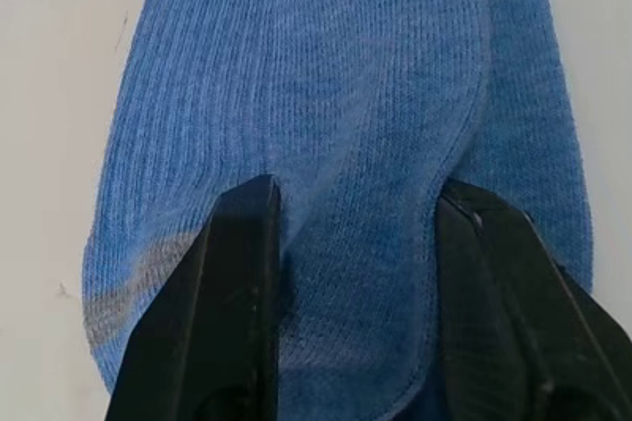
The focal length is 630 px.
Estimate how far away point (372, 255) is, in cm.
8.9
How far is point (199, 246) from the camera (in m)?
0.075
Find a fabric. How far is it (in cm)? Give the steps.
Position in the image: (345, 40)
Opposite edges: (117, 107), (569, 107)
Size in pixels = 569 - 117 = 452 px
True size: about 8.2 cm
Distance from the camera = focal length * true size / size in pixels = 630 * 8.2 / 452 = 11.4 cm
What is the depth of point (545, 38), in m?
0.109
